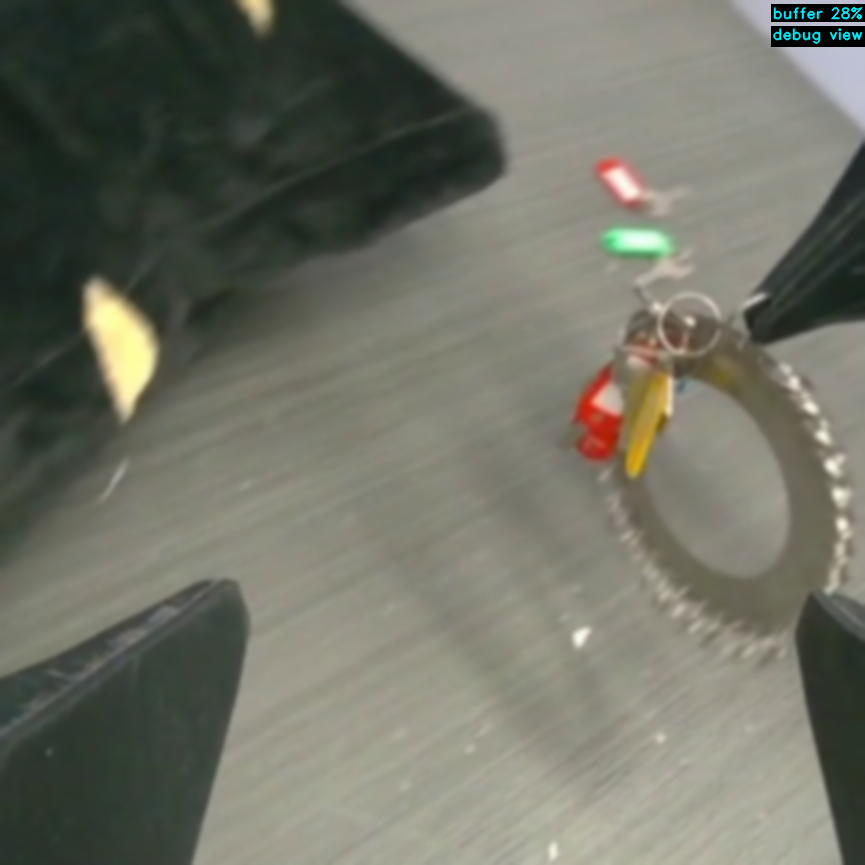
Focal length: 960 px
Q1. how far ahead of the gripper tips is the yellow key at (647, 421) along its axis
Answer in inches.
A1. 7.2 inches

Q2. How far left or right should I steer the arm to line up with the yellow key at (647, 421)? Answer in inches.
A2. right: 1.9 inches

